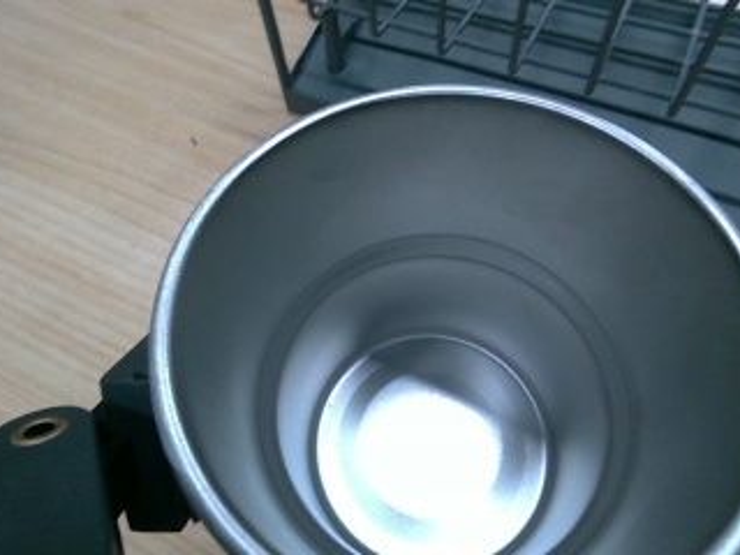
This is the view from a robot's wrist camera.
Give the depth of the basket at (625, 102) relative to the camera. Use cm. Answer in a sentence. It's 18.9 centimeters away.
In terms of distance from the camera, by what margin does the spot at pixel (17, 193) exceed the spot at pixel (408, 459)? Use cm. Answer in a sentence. The spot at pixel (17, 193) is farther by 12.6 centimeters.
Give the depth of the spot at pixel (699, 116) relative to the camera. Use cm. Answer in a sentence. I'd say 18.2 centimeters.
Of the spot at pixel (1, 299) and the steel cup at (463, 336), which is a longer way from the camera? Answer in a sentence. The farther one is the spot at pixel (1, 299).
